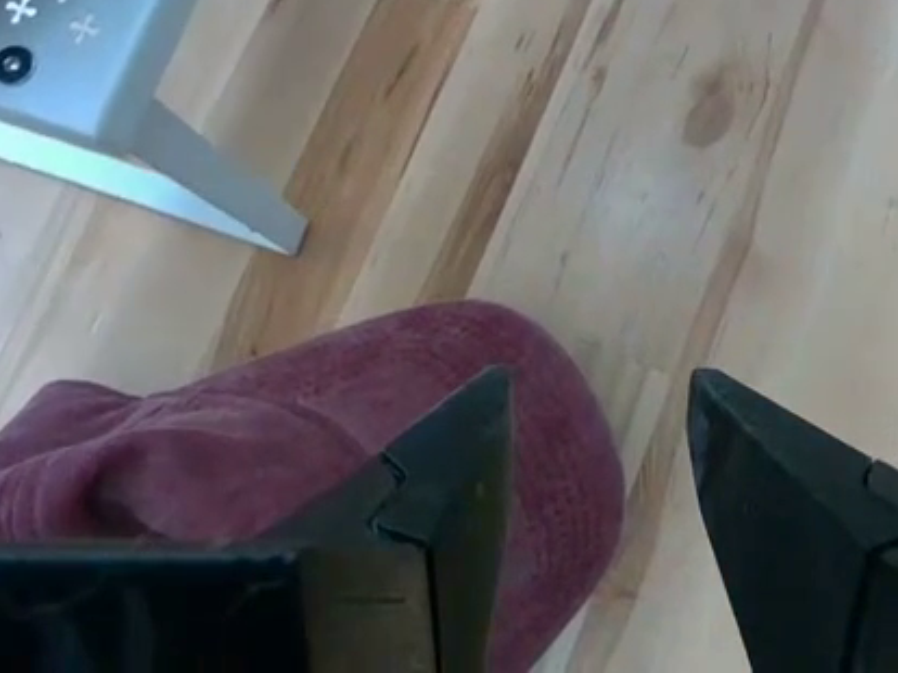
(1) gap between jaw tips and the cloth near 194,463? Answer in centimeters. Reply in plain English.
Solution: The cloth near 194,463 is 14.6 cm away.
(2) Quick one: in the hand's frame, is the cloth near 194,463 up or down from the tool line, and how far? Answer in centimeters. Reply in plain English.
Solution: Move the gripper 6.1 cm down.
